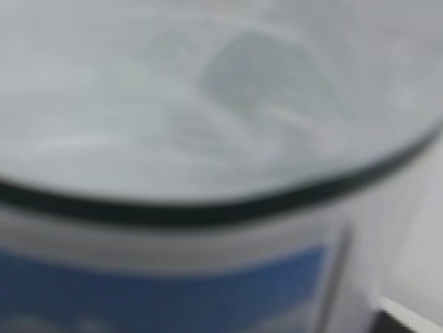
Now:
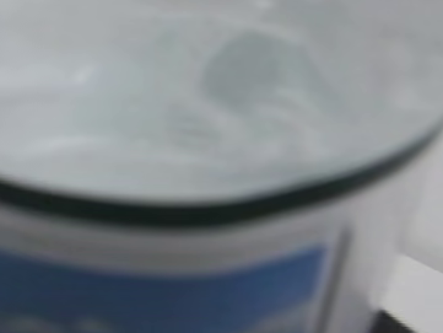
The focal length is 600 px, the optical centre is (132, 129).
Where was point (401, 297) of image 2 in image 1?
out of view
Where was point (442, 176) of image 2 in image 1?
out of view
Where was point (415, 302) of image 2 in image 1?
out of view
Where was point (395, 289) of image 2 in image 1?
out of view
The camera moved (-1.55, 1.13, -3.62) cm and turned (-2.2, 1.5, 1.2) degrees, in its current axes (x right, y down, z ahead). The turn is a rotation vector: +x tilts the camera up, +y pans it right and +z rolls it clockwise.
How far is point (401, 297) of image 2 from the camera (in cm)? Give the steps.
Match in image 1: out of view, so can't triangulate
Estimated depth ≈ 39.5 cm
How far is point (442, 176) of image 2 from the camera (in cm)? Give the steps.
Match in image 1: out of view, so can't triangulate
Estimated depth ≈ 40.6 cm
